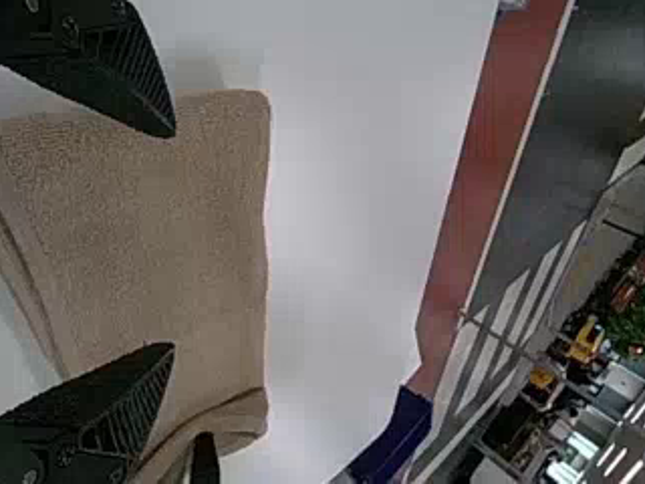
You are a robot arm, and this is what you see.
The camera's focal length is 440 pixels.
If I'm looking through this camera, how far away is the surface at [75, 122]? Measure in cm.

roughly 24.6 cm

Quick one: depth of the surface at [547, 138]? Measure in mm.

roughly 3254 mm

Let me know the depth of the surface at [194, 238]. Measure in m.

roughly 0.334 m

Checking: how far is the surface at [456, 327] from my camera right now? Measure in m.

roughly 3.795 m

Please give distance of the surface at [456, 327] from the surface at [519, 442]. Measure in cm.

roughly 540.1 cm

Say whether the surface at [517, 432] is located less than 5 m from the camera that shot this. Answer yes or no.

no

